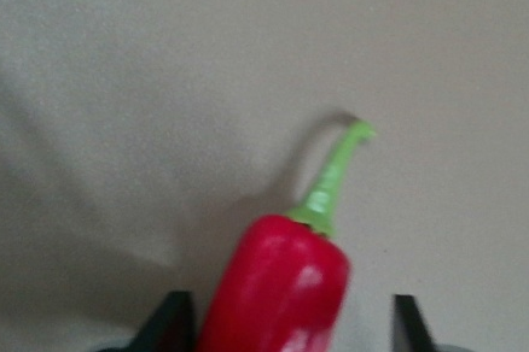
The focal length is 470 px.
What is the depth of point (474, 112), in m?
0.21
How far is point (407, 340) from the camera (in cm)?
12.9
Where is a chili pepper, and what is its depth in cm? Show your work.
Location: (265, 335)
Opposite edges: (227, 267), (341, 303)
Span in the image = √((341 - 227)² + (303 - 267)²) = 120 px
Physical span ≈ 3.6 cm
Distance from the camera = focal length · physical span / span in the image = 470 · 3.6 / 120 = 14.1 cm
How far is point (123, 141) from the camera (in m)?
0.14
